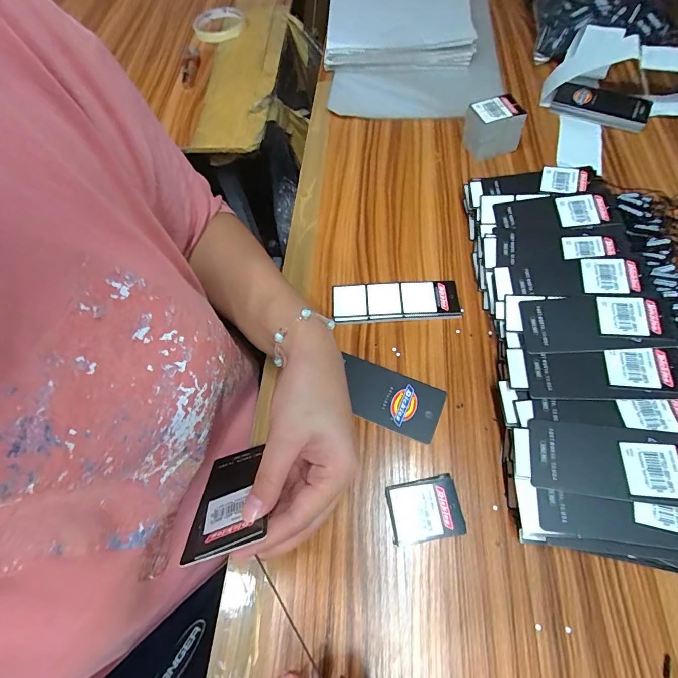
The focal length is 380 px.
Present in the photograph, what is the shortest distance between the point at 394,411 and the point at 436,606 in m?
0.136

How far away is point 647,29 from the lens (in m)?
0.496

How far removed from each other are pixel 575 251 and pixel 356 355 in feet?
0.718

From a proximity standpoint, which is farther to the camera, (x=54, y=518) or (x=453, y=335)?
(x=453, y=335)

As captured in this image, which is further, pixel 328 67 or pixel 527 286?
pixel 328 67

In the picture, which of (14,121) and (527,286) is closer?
(14,121)

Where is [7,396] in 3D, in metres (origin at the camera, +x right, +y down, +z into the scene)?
(-0.136, 0.024, 0.157)

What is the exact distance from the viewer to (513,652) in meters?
0.245

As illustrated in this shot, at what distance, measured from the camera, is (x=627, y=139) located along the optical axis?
463 mm

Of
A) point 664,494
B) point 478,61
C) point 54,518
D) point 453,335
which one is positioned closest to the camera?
point 54,518

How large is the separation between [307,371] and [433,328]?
0.550 feet

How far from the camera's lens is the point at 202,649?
0.336 meters

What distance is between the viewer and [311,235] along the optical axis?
42.0 cm

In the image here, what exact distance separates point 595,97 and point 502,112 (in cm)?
18.2

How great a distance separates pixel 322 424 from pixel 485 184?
0.323 meters

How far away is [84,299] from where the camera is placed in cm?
18.2

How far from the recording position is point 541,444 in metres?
0.276

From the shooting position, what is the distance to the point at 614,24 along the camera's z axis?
0.499 meters

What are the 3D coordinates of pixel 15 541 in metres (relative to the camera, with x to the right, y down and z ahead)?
(-0.143, 0.090, 0.169)

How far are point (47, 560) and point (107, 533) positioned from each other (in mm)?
31

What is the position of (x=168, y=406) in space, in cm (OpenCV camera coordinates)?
(-9.9, 3.9, 22.1)

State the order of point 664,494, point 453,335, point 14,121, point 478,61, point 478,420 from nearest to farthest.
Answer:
point 14,121
point 664,494
point 478,420
point 453,335
point 478,61

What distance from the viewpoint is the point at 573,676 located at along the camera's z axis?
0.238 m
